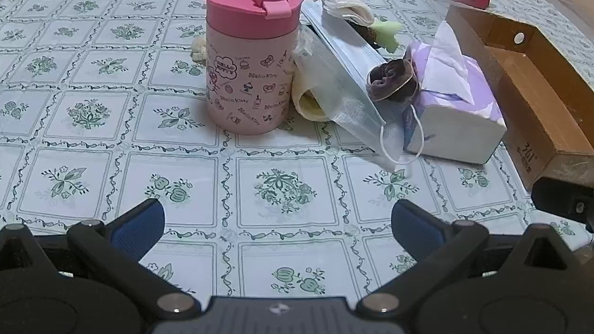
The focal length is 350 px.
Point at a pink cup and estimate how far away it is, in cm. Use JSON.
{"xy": [252, 7], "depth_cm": 25.7}
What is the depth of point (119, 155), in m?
0.298
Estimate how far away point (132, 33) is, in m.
0.452
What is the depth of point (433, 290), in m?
0.064
